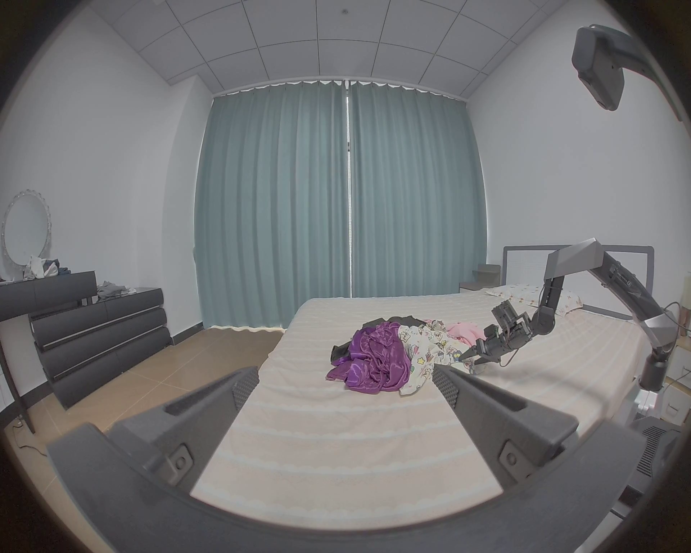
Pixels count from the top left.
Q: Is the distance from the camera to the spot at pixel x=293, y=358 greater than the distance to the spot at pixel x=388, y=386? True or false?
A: true
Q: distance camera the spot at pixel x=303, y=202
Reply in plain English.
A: The depth is 5.6 ft.
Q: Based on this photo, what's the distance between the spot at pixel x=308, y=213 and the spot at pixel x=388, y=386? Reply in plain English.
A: Estimated: 5.4 ft.
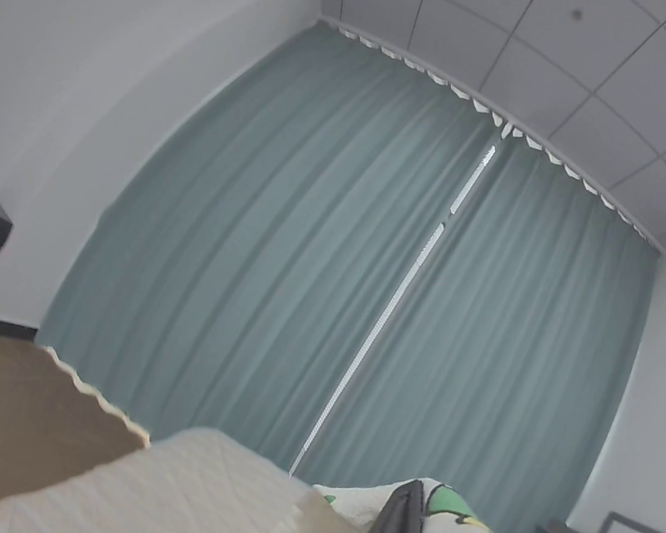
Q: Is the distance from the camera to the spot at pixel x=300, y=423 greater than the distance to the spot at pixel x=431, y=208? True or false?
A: false
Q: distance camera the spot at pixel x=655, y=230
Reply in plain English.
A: The depth is 5.2 ft.
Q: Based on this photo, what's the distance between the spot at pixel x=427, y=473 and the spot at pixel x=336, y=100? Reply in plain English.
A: Estimated: 7.4 ft.
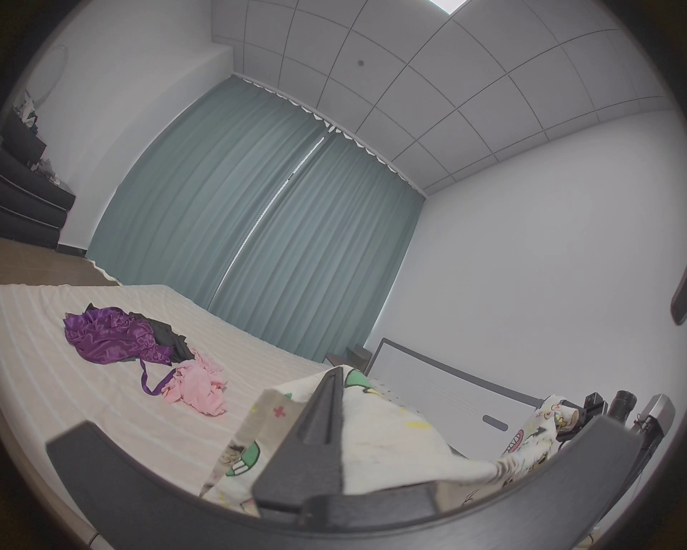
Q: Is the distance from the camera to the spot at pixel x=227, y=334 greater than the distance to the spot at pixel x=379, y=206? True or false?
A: false
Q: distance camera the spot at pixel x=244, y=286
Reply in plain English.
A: The depth is 5.3 ft.
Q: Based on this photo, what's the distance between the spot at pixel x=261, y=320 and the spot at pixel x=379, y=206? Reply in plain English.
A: Estimated: 6.1 ft.
